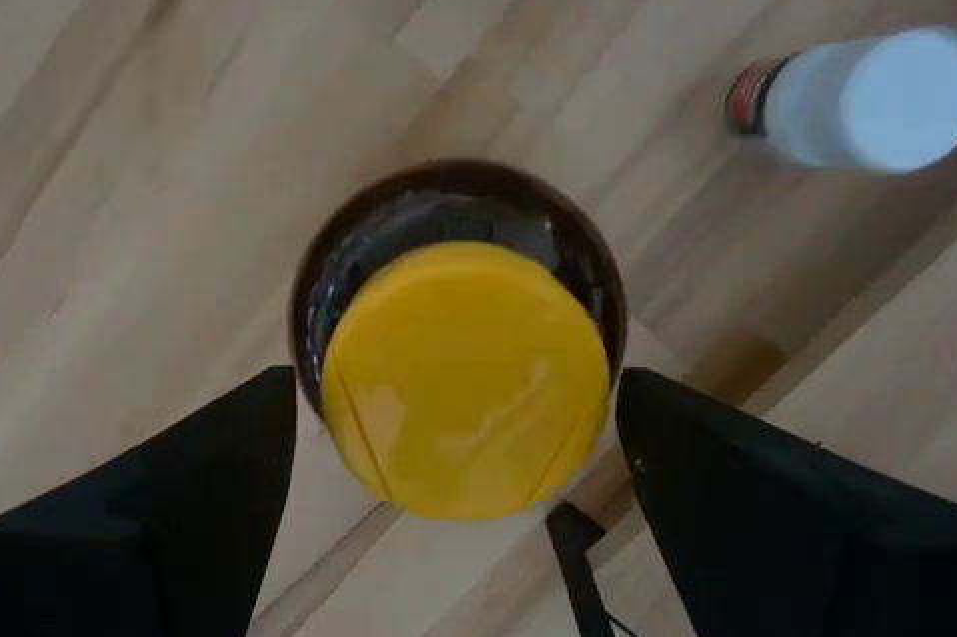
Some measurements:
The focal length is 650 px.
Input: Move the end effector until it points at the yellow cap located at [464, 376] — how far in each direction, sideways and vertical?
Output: left 0.002 m / up 0.010 m
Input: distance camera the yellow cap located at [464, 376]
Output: 0.098 m
